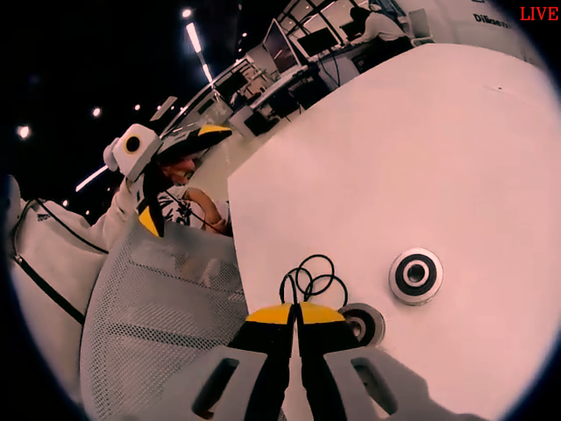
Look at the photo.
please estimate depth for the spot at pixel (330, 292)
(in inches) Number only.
6.0
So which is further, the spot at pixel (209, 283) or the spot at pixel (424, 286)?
spot at pixel (209, 283)
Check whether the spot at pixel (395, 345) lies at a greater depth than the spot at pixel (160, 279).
nope
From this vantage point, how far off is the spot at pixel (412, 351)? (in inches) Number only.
3.2
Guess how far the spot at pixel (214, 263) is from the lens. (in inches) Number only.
10.3
